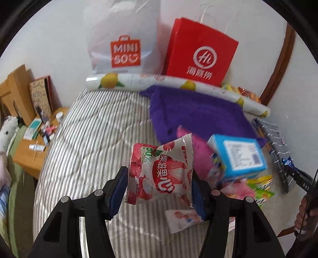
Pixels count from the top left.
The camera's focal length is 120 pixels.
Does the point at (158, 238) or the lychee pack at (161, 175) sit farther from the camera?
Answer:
The farther one is the point at (158, 238).
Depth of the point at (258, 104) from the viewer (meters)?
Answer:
Estimated at 0.432 meters.
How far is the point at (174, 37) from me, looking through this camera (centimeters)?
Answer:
Looks like 28.6 centimeters.
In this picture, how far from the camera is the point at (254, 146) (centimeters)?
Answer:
That's 22.7 centimeters.
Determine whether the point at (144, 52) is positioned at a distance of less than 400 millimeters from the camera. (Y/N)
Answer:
Y.
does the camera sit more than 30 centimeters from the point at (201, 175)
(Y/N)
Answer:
N.
